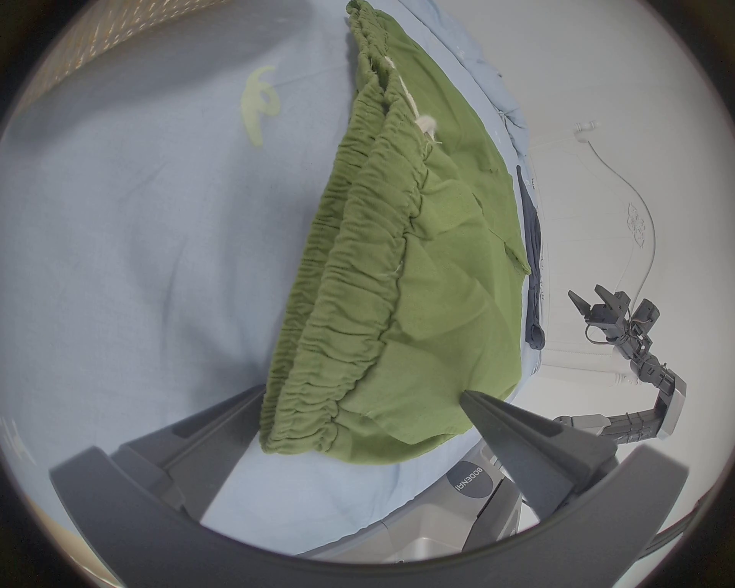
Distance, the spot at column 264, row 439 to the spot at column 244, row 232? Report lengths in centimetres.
8.5 centimetres
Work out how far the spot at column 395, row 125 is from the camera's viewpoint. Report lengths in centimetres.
7.2 centimetres
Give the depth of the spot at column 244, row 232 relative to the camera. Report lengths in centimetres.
7.0 centimetres
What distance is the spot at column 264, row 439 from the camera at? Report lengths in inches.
2.5 inches
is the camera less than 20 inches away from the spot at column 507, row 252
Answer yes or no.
yes
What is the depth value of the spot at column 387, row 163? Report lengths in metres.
0.073 metres
